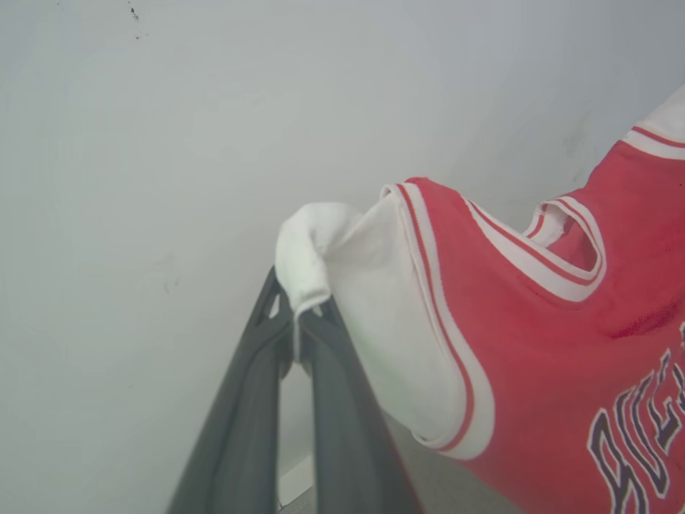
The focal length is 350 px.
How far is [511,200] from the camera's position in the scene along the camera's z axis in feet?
1.854

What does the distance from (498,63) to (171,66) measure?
39.2 cm

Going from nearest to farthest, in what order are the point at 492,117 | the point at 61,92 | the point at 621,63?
the point at 61,92, the point at 492,117, the point at 621,63

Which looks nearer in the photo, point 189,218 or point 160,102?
point 160,102

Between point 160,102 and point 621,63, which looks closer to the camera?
point 160,102

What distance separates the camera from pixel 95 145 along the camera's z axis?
11.34 inches

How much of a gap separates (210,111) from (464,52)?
1.013 ft

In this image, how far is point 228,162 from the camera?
0.348 metres

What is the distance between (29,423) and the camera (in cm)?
36.3

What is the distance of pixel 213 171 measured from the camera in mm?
345

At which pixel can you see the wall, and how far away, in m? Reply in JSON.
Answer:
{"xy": [68, 178], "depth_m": 0.288}

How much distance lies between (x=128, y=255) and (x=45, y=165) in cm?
11.0

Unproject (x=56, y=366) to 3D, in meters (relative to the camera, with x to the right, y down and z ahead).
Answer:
(-0.314, 0.121, 0.350)

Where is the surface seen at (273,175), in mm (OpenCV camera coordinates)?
(-76, -90, 376)

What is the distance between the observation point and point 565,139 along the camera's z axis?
0.564 m

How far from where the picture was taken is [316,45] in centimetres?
34.0

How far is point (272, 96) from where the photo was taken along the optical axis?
1.121ft

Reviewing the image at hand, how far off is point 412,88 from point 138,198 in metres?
0.326
